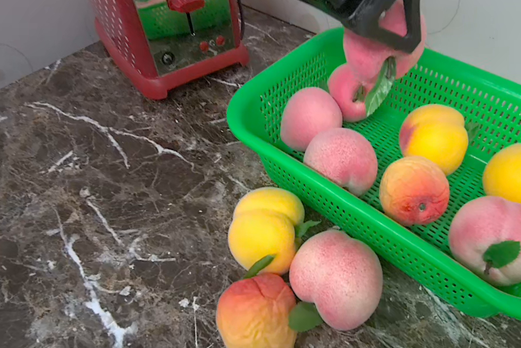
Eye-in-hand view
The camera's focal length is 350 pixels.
How wide should I open the fingers to get around the pink peach at (334, 273) (inches)? -> 3.2 inches
What is the depth value of the bright green perforated plastic basket at (517, 114) (inches)? -> 16.2 inches
